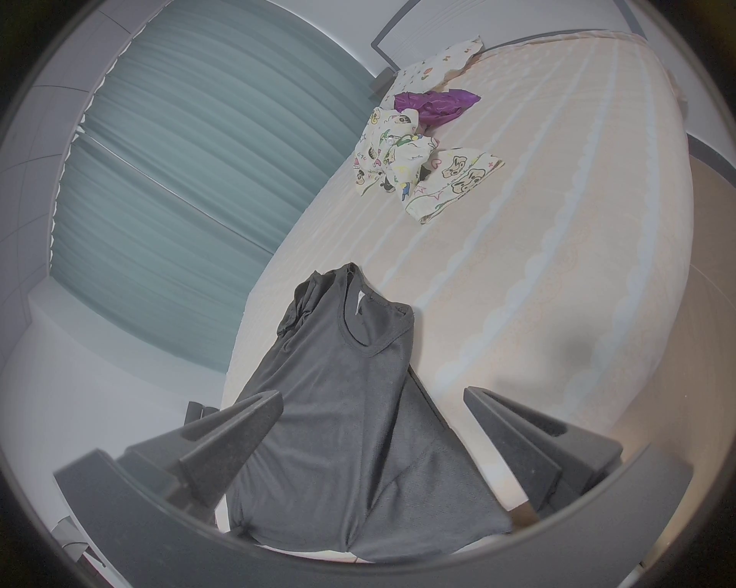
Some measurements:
Query: Please report the distance between the lens and pixel <365, 337>. (Unit: mm) No need to be exact.
Result: Roughly 236 mm
Query: Determine whether pixel <201, 166> is positioned at a distance of less than 2500 mm from the camera.
Result: Yes
Query: How far back from the lens is pixel <478, 189>? (Unit: mm) No need to be exact.
Result: Roughly 215 mm
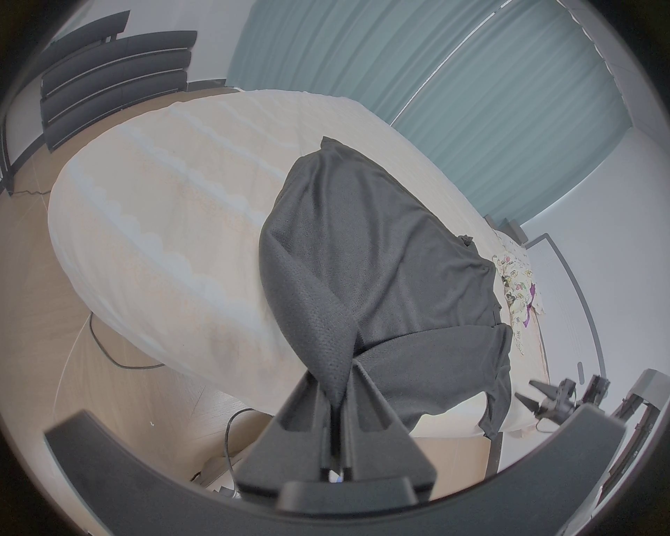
Query: Please report the distance between the lens and pixel <481, 368>. (Unit: mm) No need to be exact.
Result: Roughly 218 mm
Query: Determine whether pixel <347, 111> is positioned at a distance of less than 1000 mm from the camera.
Result: Yes
Query: How far back from the lens is pixel <418, 407>? (Unit: mm) No need to be exact.
Result: Roughly 146 mm
